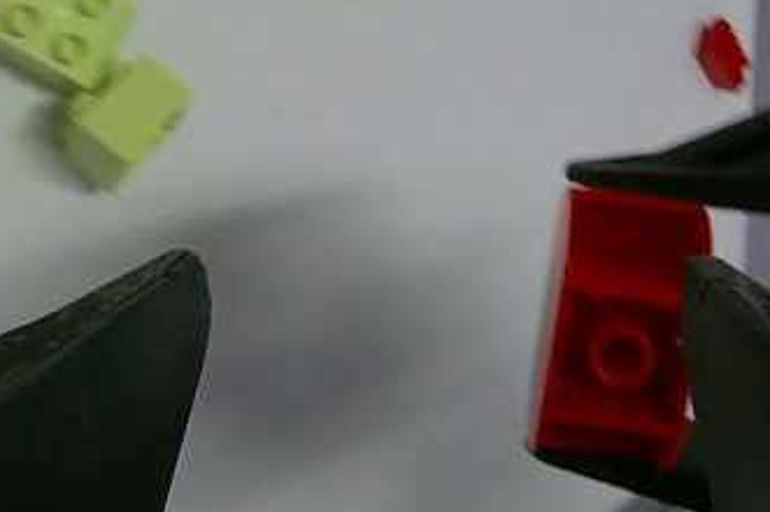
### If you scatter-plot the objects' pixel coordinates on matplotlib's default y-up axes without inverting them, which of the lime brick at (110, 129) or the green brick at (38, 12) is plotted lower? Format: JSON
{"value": "the green brick"}

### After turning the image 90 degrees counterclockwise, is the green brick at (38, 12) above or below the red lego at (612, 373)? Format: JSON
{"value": "below"}

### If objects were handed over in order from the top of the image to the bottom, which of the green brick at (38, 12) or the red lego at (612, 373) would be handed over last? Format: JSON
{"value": "the red lego"}

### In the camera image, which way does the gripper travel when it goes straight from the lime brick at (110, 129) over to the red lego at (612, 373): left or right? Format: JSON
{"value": "right"}

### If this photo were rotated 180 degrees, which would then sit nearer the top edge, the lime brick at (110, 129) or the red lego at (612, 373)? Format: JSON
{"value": "the red lego"}

